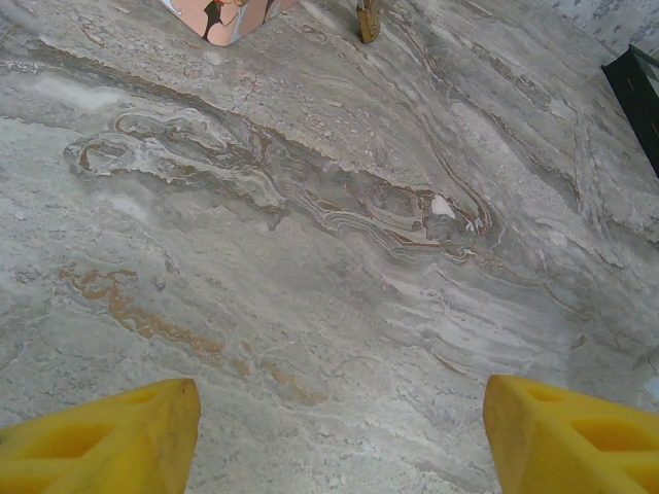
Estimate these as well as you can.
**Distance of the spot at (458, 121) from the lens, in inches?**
Estimated at 13.7 in.

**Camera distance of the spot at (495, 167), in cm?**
The depth is 34.6 cm.

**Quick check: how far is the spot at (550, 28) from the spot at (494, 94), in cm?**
About 26.9 cm.

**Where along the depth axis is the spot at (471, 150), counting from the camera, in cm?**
33.8 cm from the camera.

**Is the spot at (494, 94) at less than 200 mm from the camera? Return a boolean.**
False

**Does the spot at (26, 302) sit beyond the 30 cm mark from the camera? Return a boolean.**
False

